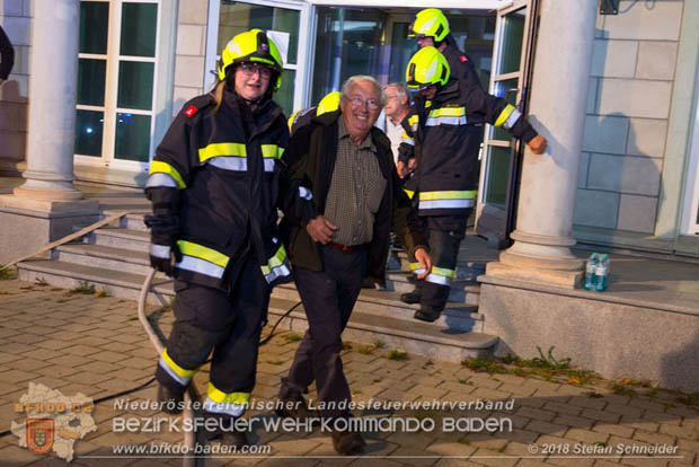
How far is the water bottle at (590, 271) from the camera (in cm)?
563.3
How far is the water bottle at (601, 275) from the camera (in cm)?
559.4
